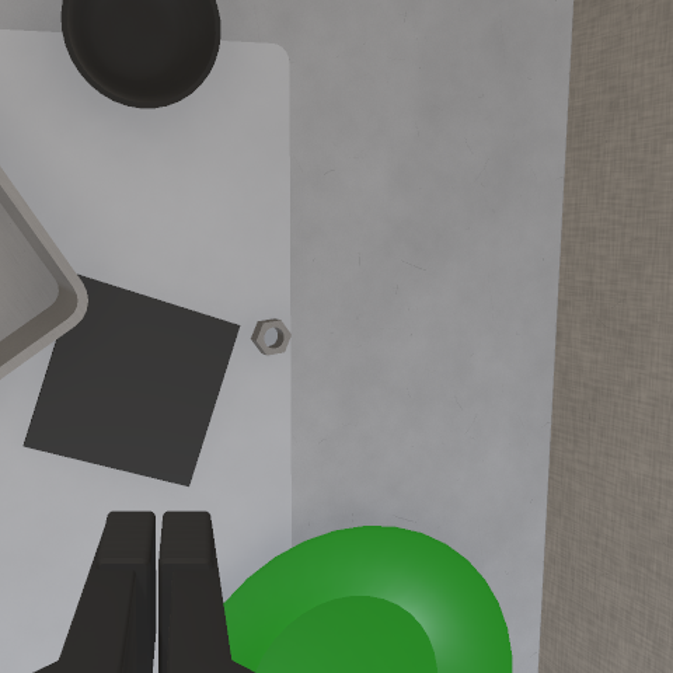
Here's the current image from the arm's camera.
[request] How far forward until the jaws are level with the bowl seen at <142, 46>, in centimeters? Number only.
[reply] 37.7
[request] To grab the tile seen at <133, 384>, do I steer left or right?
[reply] left
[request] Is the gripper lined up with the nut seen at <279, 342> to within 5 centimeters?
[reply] nope
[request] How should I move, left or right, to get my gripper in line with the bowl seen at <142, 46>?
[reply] left
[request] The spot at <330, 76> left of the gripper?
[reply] nope
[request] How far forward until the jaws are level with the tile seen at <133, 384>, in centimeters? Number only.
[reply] 35.2
